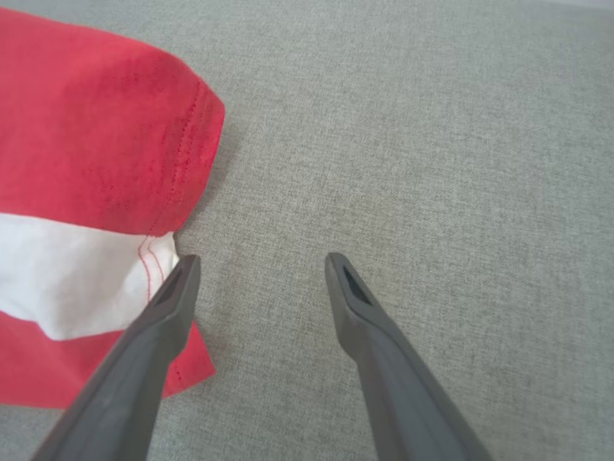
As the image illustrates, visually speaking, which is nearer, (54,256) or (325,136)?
(54,256)

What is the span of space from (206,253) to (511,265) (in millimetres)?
136

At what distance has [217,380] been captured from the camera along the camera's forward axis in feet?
0.396

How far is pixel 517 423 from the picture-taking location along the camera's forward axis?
0.116 m

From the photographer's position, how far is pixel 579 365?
125mm

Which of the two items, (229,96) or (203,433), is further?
(229,96)

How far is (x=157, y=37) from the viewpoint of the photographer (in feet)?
0.717

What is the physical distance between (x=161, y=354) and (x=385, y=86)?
18.3 cm

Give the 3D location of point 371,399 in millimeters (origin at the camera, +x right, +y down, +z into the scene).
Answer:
(15, 39, 71)

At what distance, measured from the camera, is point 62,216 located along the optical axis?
0.327 feet

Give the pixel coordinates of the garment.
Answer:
[17, 211]

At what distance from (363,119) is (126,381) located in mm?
165

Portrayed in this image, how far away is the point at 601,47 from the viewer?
0.716 feet

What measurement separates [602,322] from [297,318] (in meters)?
0.125

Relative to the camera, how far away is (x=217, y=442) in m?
0.113

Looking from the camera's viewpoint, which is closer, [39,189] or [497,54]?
[39,189]

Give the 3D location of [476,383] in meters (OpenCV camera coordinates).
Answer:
(0.066, 0.059, 0.121)

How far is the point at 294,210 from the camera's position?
15.2cm
